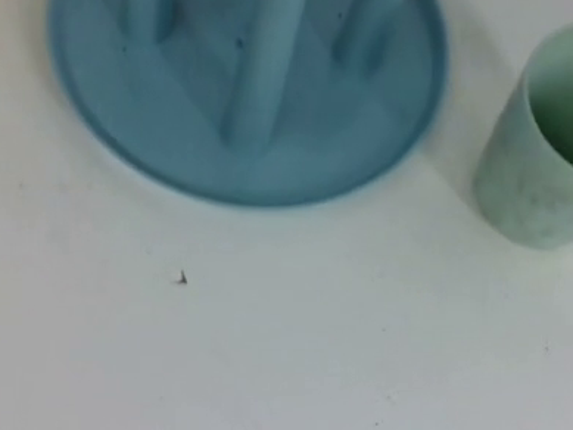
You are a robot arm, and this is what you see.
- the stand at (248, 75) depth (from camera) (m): 0.355
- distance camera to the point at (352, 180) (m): 0.406
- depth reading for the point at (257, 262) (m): 0.389
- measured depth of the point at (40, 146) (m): 0.393
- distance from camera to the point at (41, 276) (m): 0.370
